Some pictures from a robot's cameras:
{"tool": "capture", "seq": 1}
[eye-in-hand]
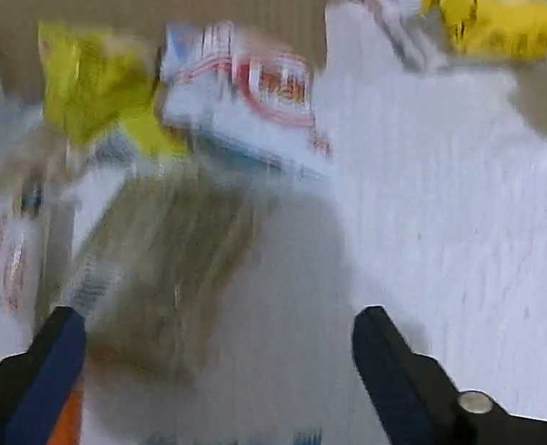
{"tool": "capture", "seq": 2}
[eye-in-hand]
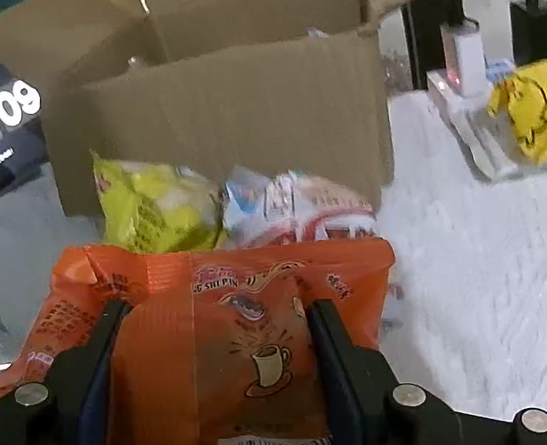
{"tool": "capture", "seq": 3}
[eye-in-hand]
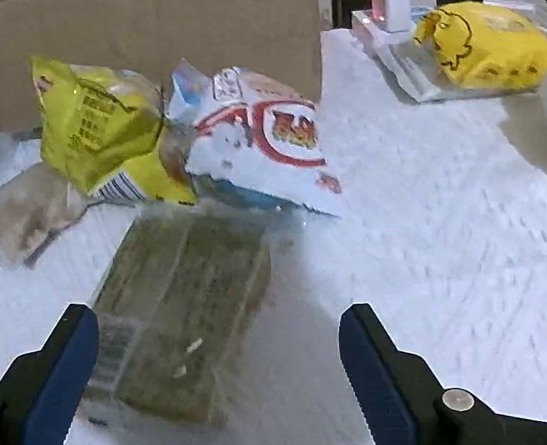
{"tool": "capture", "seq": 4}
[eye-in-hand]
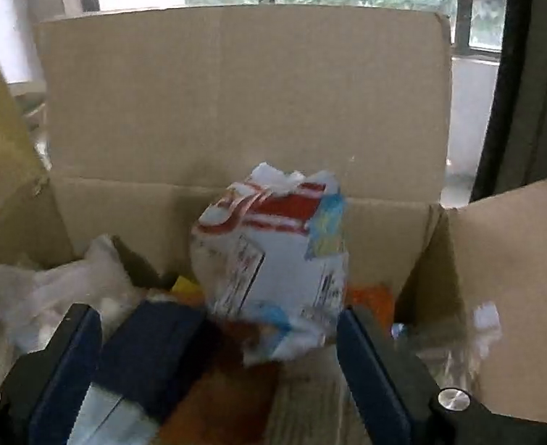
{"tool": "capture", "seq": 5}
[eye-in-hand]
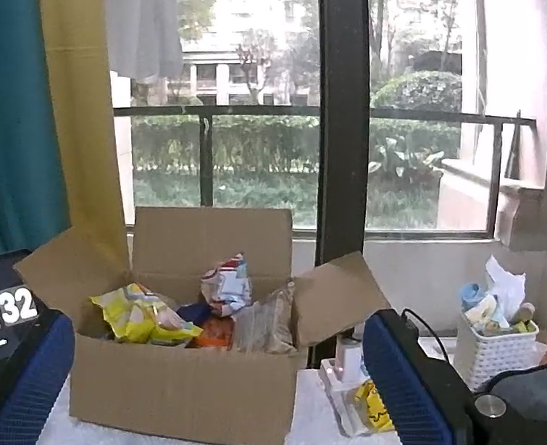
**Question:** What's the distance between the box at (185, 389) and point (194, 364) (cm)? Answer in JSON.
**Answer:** {"result_cm": 3.2}

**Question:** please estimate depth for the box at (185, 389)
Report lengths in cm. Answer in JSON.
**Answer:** {"result_cm": 47.1}

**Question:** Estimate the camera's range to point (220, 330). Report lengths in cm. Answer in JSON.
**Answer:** {"result_cm": 59.5}

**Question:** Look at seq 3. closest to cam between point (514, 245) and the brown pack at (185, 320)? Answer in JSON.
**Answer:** {"result": "brown pack at (185, 320)"}

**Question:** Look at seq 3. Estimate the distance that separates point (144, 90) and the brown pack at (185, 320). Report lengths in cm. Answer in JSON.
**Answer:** {"result_cm": 12.0}

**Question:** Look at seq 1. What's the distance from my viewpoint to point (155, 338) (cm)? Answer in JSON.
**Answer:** {"result_cm": 17.2}

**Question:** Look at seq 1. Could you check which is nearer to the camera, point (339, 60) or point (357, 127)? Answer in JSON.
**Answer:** {"result": "point (357, 127)"}

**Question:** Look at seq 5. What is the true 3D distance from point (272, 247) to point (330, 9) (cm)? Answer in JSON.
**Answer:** {"result_cm": 38.1}

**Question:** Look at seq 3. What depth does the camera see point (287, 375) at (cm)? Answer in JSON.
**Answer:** {"result_cm": 19.7}

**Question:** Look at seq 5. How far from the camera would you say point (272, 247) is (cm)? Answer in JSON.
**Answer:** {"result_cm": 71.5}

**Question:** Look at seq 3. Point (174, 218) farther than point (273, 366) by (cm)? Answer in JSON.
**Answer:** {"result_cm": 4.2}

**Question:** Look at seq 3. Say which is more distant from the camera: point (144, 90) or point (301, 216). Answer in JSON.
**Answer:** {"result": "point (301, 216)"}

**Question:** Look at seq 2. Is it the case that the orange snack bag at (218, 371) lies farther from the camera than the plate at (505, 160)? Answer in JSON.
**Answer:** {"result": false}

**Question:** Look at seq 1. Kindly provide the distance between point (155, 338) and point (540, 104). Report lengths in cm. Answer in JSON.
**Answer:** {"result_cm": 30.1}

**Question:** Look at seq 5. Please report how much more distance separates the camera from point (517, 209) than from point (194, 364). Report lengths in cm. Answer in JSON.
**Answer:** {"result_cm": 149.0}

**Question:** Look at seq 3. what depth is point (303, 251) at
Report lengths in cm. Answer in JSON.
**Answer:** {"result_cm": 24.7}

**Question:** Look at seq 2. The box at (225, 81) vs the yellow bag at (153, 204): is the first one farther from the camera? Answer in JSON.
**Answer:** {"result": true}

